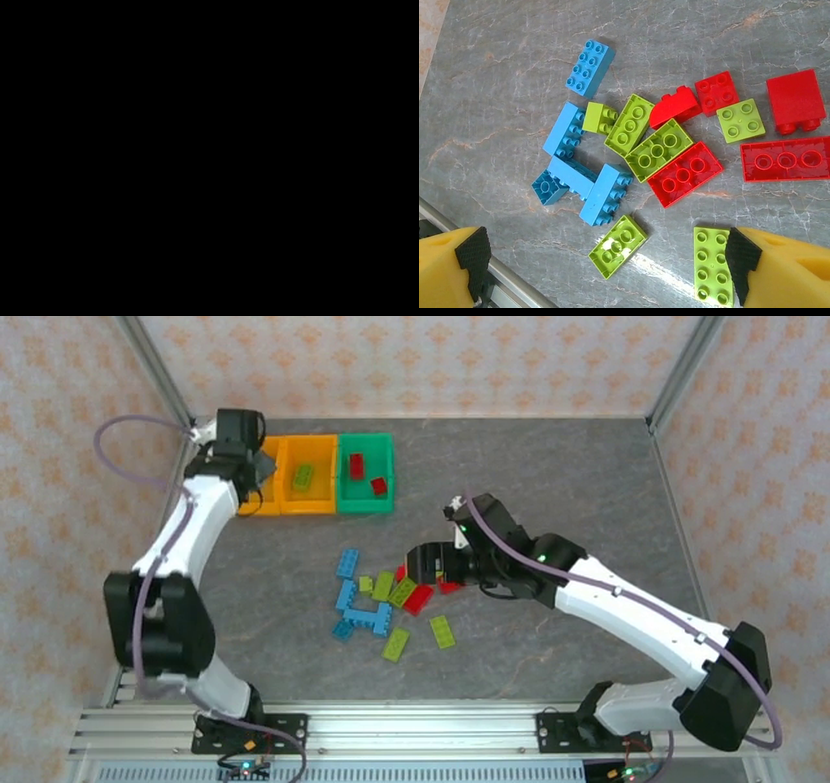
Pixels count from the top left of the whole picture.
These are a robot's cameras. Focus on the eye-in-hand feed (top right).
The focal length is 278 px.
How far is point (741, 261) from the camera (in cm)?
8.4
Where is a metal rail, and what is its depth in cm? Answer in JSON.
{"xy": [419, 205], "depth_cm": 47.9}
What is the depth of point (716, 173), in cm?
23.7
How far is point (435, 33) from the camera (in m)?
0.601
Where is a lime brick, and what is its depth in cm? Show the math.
Location: (617, 246)
Edge pixels: (605, 235), (628, 257)
Size in pixels = √((628 - 605)² + (257 - 235)²) = 32 px
Physical size ≈ 3.3 cm
Distance from the camera = focal length × physical size / size in pixels = 278 × 3.3 / 32 = 28.7 cm
